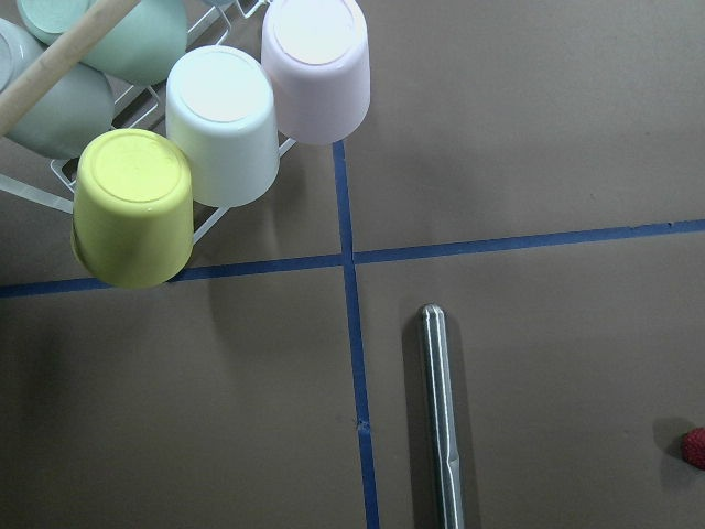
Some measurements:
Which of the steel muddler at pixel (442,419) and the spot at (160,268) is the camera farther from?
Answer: the steel muddler at pixel (442,419)
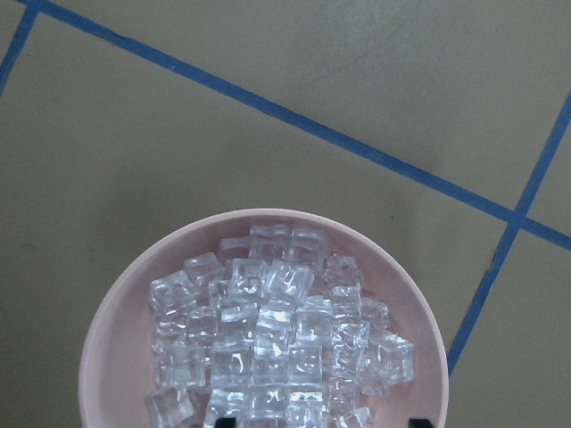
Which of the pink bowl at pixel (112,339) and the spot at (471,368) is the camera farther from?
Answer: the spot at (471,368)
